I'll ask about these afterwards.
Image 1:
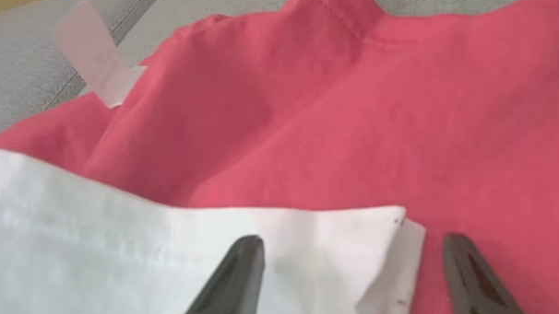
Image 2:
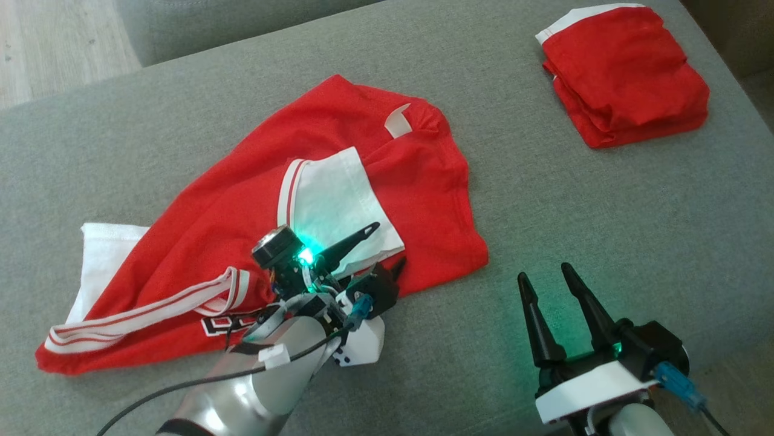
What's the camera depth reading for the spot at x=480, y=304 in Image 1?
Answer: 3.0 inches
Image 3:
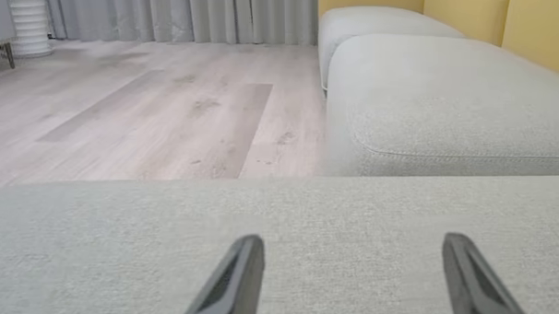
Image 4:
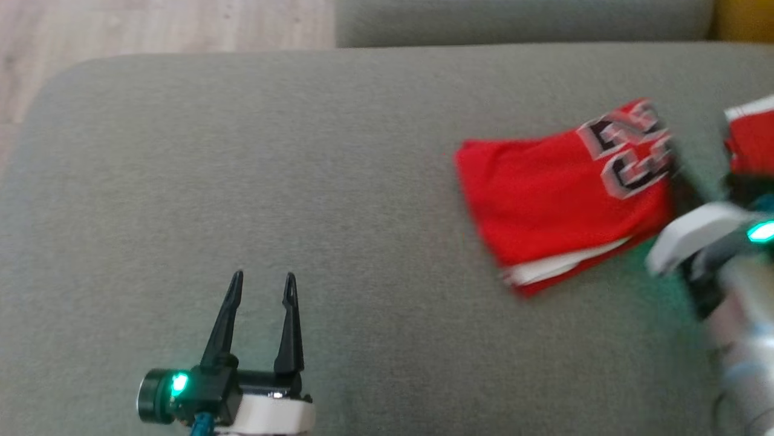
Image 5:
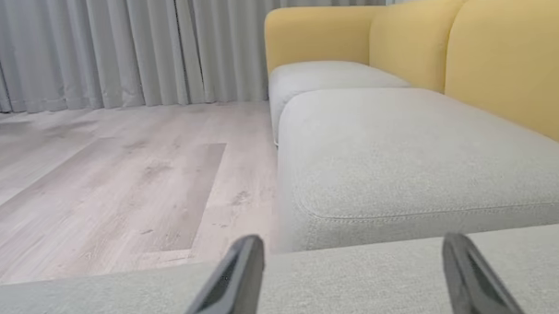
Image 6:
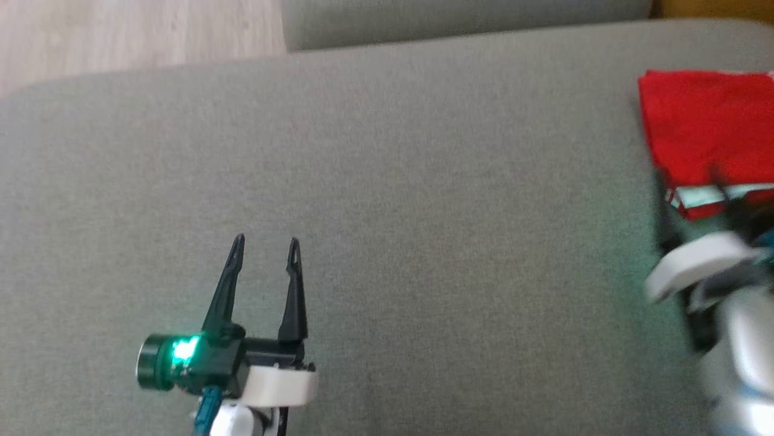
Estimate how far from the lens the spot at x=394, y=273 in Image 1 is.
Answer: 3.9 inches
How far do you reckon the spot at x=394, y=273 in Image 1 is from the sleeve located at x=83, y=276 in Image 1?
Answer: 3.1 inches
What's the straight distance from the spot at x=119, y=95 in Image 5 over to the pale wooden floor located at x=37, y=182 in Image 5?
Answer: 73.3 inches
